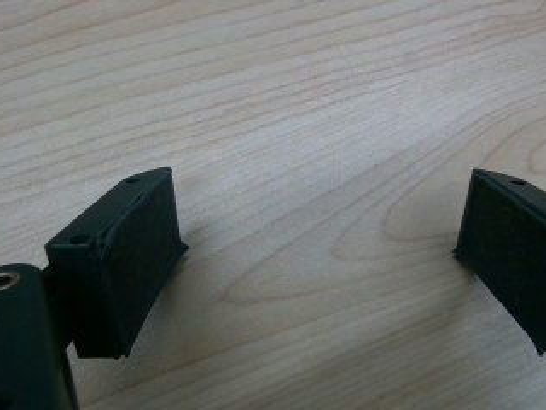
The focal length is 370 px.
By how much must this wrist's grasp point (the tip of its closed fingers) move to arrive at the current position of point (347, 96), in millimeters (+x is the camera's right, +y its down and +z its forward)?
(7, -42, 9)

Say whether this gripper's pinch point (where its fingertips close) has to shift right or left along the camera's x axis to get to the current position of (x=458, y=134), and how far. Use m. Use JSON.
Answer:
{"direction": "right", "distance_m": 0.041}

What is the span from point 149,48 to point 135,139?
3.8 centimetres

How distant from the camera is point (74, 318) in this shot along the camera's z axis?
0.066 meters

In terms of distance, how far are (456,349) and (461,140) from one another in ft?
0.204

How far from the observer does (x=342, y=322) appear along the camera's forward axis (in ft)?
0.303

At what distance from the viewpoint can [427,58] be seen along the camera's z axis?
4.97 inches

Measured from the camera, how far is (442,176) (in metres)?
0.107

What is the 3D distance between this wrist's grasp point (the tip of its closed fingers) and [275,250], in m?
0.021

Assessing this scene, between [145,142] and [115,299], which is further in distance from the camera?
[145,142]

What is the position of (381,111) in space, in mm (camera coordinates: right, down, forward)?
(35, -30, 118)

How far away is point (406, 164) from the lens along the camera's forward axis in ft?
0.359

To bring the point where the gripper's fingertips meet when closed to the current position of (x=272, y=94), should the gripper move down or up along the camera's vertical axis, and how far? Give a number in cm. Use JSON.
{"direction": "up", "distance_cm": 4.3}

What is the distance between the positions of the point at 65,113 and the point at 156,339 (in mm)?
79

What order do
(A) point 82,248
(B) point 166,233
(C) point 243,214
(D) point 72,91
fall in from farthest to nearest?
(D) point 72,91 → (C) point 243,214 → (B) point 166,233 → (A) point 82,248

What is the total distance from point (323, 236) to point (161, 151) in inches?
2.20

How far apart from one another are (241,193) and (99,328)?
5.3 cm

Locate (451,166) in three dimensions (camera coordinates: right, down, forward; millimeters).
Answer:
(54, -12, 109)

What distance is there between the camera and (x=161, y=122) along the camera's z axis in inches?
4.70

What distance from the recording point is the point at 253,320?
9.4cm

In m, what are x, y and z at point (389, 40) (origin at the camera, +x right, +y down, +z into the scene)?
(0.042, -0.059, 0.130)

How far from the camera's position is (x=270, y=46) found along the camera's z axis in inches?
5.15

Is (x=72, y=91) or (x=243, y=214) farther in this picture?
(x=72, y=91)

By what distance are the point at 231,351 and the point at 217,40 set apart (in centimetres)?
10.4

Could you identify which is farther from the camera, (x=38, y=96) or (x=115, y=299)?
(x=38, y=96)

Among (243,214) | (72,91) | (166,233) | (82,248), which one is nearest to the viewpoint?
(82,248)

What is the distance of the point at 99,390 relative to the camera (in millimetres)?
90
